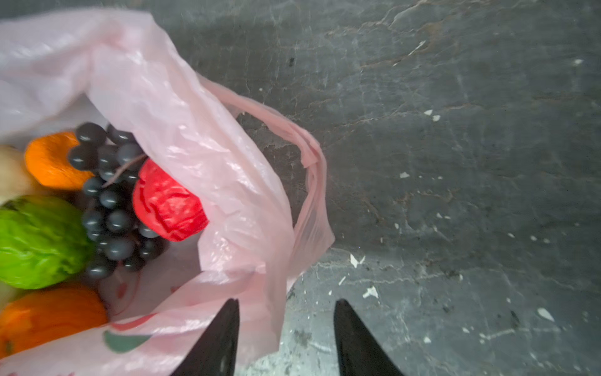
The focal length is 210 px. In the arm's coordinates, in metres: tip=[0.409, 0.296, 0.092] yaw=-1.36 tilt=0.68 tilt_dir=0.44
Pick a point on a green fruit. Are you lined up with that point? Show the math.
Green fruit: pixel (47, 247)
Where the gripper would land if it went straight down: (302, 275)
Offset right in the image ~ -0.196 m
Offset up in the image ~ 0.022 m
Image right, in the arm's axes = (cos(yaw), sin(yaw)) = (cos(-1.36), sin(-1.36)) = (0.209, -0.978)
Image up, in the arm's axes = (-sin(yaw), cos(yaw)) = (0.978, 0.209)
Move = offset right * image right + offset up * image up = -0.196 * (0.209, -0.978) + 0.022 * (0.978, 0.209) = (-0.019, 0.196) m
Goal = tip + move = (0.409, 0.296) + (-0.019, 0.196) = (0.390, 0.492) m
Length of the move = sqrt((-0.019)**2 + 0.196**2) = 0.197 m
Lined up (within 0.02 m)? 0.197 >= 0.02, so no
